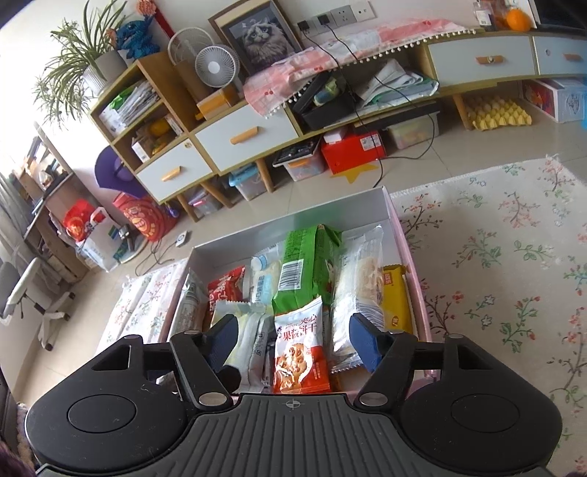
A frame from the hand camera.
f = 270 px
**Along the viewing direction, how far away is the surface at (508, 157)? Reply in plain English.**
Close to 66.4 centimeters.

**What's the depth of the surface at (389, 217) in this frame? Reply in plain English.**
The surface at (389, 217) sits about 28.3 centimeters away.

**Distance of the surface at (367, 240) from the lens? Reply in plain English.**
Depth: 24.3 centimeters.

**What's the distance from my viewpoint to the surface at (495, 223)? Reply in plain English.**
That's 21.9 centimeters.

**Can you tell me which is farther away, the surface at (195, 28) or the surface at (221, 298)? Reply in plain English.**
The surface at (195, 28) is deeper.

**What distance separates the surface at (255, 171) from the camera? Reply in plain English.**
Close to 109.2 centimeters.

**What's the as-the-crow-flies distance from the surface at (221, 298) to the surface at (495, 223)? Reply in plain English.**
Approximately 29.3 centimeters.

